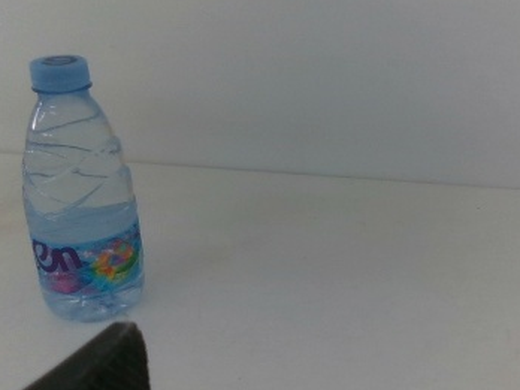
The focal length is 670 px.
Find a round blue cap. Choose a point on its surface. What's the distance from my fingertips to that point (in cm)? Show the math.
Where the fingertips would meet: at (351, 378), depth ≈ 11.9 cm
Round blue cap: at (59, 72), depth ≈ 38.2 cm
Forward = object depth - fingertip depth = 38.2 - 11.9 = 26.3 cm
Right of the fingertips ≈ -14.9 cm
Down from the fingertips ≈ -10.2 cm
Straight-line distance = √(forward² + right² + down²) = √(26.3² + (-14.9)² + (-10.2)²) = 31.9 cm
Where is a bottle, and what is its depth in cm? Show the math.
Position in the image: (75, 172)
Opposite edges: (55, 55), (99, 319)
Size in the image = √((99 - 55)² + (319 - 55)²) = 268 px
Actual size ≈ 16.7 cm
Distance from the camera = focal length × actual size / size in the image = 670 × 16.7 / 268 = 41.8 cm
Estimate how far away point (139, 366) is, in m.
0.11
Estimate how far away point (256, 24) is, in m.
0.61
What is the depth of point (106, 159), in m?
0.41
